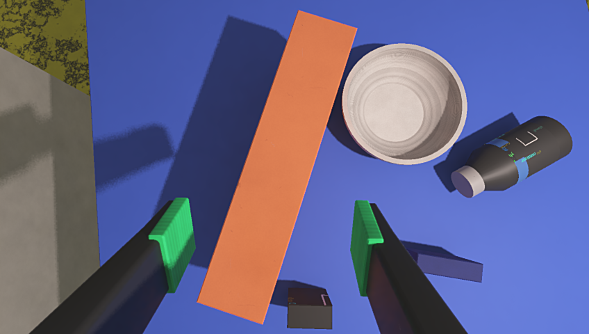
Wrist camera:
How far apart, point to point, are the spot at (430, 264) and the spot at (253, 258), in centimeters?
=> 16.7
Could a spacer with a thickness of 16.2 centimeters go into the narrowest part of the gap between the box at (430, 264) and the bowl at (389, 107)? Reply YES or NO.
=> NO
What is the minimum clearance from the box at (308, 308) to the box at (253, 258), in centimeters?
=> 1.7
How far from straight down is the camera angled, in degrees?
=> 7
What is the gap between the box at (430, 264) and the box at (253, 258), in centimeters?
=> 11.5
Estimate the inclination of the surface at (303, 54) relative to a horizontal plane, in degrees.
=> 0
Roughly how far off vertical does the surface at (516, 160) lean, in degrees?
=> 90
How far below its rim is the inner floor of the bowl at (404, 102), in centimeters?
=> 3.3
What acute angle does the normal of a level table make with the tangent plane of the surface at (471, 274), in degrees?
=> 90
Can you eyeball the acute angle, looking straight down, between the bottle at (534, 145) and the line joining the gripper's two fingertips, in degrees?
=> 29
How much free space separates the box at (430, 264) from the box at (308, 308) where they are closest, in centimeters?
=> 8.1
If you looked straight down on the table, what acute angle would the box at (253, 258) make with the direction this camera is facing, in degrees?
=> 14
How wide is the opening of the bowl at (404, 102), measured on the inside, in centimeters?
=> 11.5
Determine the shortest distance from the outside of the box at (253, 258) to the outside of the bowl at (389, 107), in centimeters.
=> 0.7
